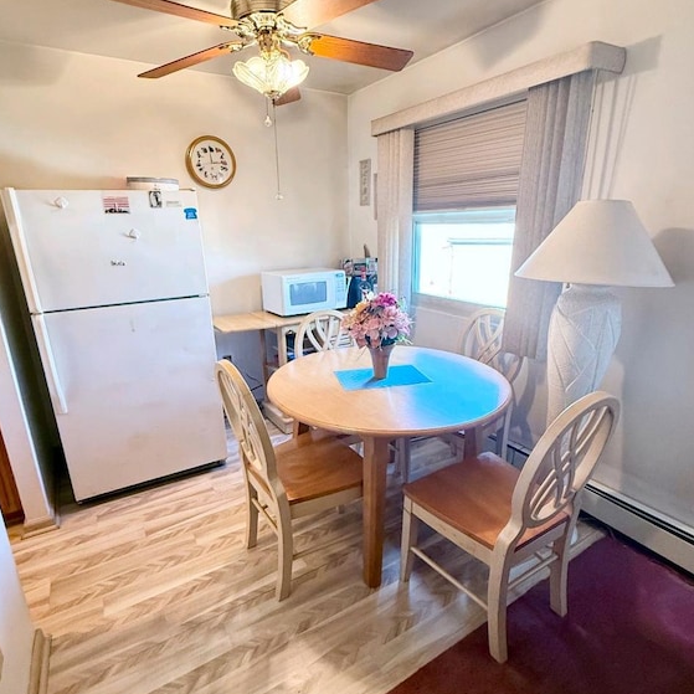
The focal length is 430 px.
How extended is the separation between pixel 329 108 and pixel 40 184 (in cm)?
208

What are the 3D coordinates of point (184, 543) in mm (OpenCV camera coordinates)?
(-785, 948, 2015)

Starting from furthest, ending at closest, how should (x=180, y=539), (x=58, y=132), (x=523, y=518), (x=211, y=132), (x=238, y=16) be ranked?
(x=211, y=132) > (x=58, y=132) > (x=180, y=539) > (x=238, y=16) > (x=523, y=518)

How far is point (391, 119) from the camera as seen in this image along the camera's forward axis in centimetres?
278

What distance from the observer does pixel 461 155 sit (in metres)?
2.57

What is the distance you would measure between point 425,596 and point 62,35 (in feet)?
10.5

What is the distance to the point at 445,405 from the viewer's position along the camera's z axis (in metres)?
1.68

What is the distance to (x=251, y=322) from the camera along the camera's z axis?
2.95 m

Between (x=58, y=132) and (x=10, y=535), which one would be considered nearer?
(x=10, y=535)

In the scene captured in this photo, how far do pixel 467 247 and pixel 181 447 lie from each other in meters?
2.18

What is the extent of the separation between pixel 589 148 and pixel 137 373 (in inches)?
97.4

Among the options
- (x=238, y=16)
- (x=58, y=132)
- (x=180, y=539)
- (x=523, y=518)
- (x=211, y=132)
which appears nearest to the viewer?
(x=523, y=518)

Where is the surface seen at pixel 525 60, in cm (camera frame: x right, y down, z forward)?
(89, -142, 217)

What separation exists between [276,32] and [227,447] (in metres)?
2.31

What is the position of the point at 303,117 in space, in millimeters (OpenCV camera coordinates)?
(-331, -1731, 3246)

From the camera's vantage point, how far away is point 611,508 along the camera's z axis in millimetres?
2045

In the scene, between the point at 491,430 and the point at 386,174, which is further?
the point at 386,174

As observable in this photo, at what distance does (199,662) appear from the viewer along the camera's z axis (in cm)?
145

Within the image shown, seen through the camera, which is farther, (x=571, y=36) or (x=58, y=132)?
(x=58, y=132)

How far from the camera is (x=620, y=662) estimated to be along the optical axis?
1.46 m

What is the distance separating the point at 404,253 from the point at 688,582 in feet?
7.46

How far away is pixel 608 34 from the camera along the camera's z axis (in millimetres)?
1844

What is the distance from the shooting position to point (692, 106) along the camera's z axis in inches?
64.9
